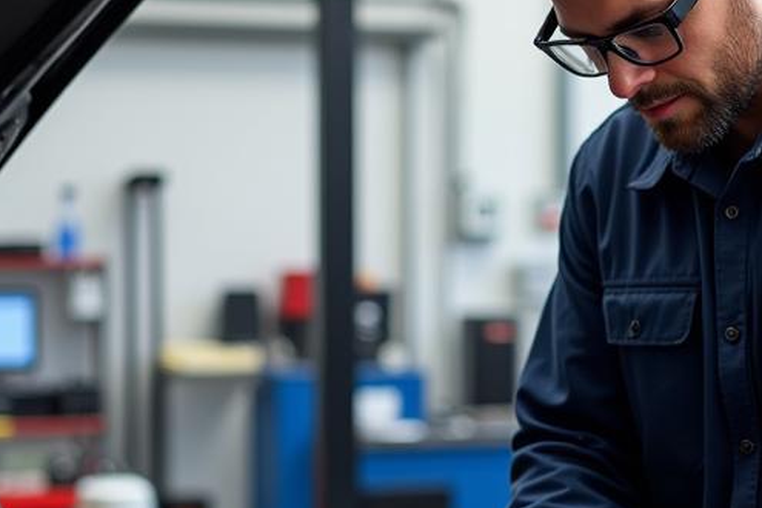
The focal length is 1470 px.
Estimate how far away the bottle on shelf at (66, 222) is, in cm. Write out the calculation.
Opposite edges: (67, 184), (66, 261)
Physical span ≈ 33.2 cm
Apparent span = √((67 − 66)² + (261 − 184)²) = 77 px
Depth = focal length × physical span / apparent span = 1470 × 33.2 / 77 = 633.8 cm
